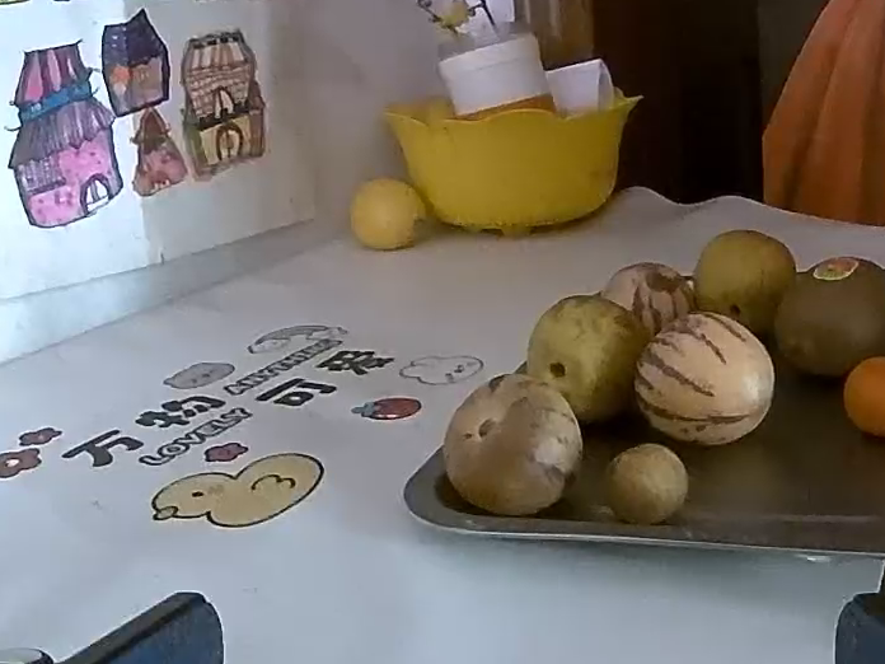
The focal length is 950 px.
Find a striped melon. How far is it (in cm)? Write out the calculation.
Position in the image: (705, 378)
Edges: (636, 368), (773, 392)
Span in pixels = sqrt((773 - 636)**2 + (392 - 368)**2) = 139 px
Physical span ~ 5.3 cm
Distance = focal length * physical span / span in pixels = 950 * 5.3 / 139 = 36.2 cm
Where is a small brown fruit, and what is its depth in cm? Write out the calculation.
Position in the image: (647, 482)
Edges: (607, 484), (688, 484)
Span in pixels = 688 - 607 = 81 px
Physical span ~ 2.6 cm
Distance = focal length * physical span / span in pixels = 950 * 2.6 / 81 = 30.5 cm
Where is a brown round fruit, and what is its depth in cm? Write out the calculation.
Position in the image: (514, 447)
Edges: (452, 416), (572, 476)
Span in pixels = sqrt((572 - 452)**2 + (476 - 416)**2) = 134 px
Physical span ~ 4.8 cm
Distance = focal length * physical span / span in pixels = 950 * 4.8 / 134 = 34.0 cm
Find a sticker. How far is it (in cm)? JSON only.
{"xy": [836, 271], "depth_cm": 40.6}
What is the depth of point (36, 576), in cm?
30.0
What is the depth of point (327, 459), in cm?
38.5
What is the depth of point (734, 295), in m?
0.46
